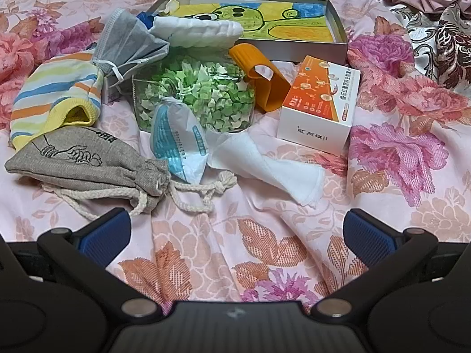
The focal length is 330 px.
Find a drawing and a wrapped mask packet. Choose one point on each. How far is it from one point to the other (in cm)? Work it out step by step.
Drawing: at (256, 17), depth: about 62.9 cm
Wrapped mask packet: at (179, 143), depth: about 29.0 cm
Difference across the image: about 25.0 cm
Depth difference = 62.9 - 29.0 = 33.9 cm
Distance = sqrt(difference across the image^2 + depth difference^2) = sqrt(25.0^2 + 33.9^2) = 42.1 cm
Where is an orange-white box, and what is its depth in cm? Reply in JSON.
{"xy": [318, 107], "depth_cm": 34.4}
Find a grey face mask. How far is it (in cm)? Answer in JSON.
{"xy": [130, 40], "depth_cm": 35.1}
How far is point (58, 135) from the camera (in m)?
0.272
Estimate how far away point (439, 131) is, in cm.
29.8
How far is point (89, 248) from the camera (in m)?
0.089
